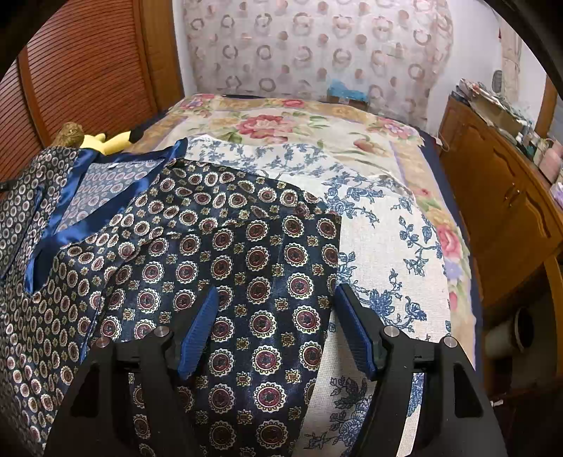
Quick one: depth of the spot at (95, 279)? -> I'd say 0.119m.
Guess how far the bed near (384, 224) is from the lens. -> Close to 0.158m.
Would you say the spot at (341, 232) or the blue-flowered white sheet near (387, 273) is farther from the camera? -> The spot at (341, 232) is further.
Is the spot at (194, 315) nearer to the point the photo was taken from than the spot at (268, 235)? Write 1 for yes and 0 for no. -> 1
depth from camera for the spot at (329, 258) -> Approximately 0.132m.
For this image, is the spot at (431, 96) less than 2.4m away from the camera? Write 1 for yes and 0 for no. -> 1
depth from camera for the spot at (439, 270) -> Approximately 0.129m.
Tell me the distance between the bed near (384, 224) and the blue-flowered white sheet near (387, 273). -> Estimated: 0.044m.
